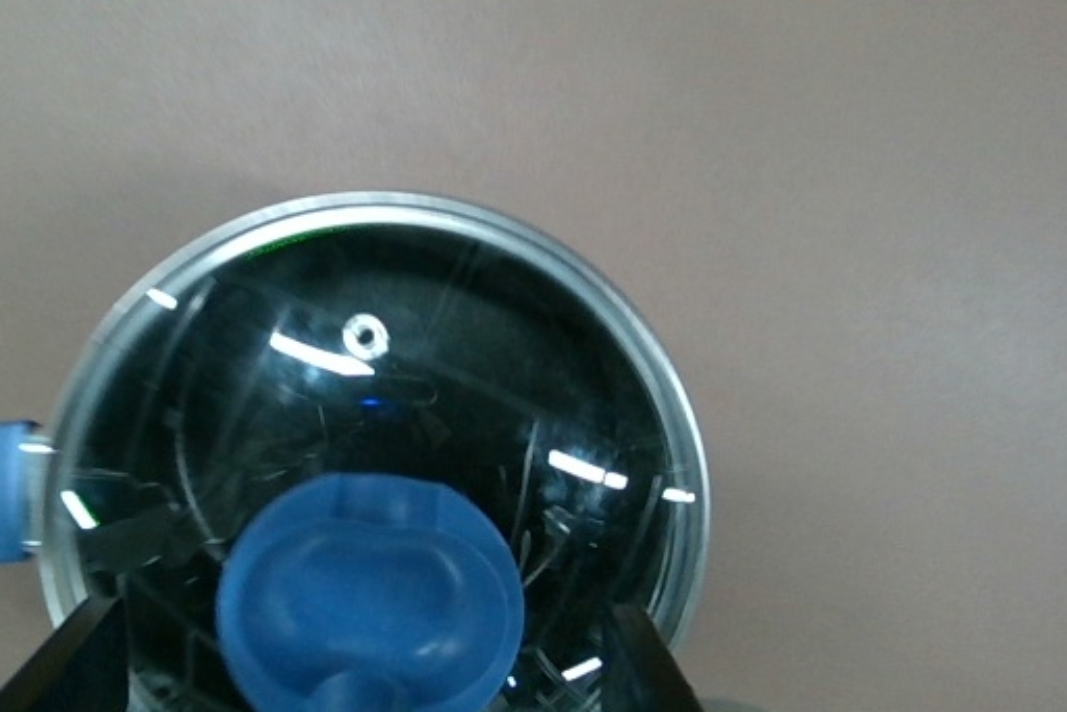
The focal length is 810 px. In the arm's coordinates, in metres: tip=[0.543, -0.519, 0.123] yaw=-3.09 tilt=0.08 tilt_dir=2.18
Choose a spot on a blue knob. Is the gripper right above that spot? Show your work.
Blue knob: pixel (373, 606)
Where the gripper would land: (367, 618)
Error right in the image ≈ 0.001 m
Error up in the image ≈ 0.002 m
Image right, in the arm's axes = (cos(yaw), sin(yaw)) = (cos(-3.09), sin(-3.09)) = (-0.999, -0.052)
Image up, in the arm's axes = (-sin(yaw), cos(yaw)) = (0.052, -0.999)
Move = error right × image right + error up × image up = 0.001 × (-0.999, -0.052) + 0.002 × (0.052, -0.999) = (-0.001, -0.002) m
New position = tip + move = (0.543, -0.519) + (-0.001, -0.002) = (0.542, -0.521) m
Distance to move = √((-0.001)² + (-0.002)²) = 0.002 m
Lined up (within 0.02 m)? 0.002 < 0.02, so yes
